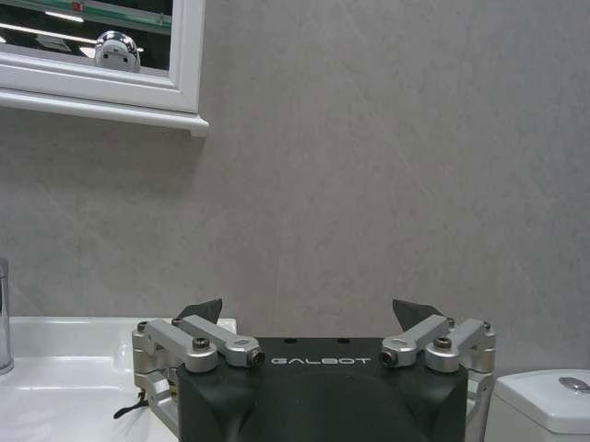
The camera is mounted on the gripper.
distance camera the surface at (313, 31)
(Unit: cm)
63.2 centimeters.

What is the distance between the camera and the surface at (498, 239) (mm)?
768 millimeters.

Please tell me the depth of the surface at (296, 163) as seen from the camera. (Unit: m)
0.666 meters.

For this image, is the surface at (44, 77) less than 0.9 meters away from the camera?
Yes.

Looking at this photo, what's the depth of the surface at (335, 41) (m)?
0.642 meters.

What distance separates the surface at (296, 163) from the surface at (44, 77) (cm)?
39.9 centimeters.

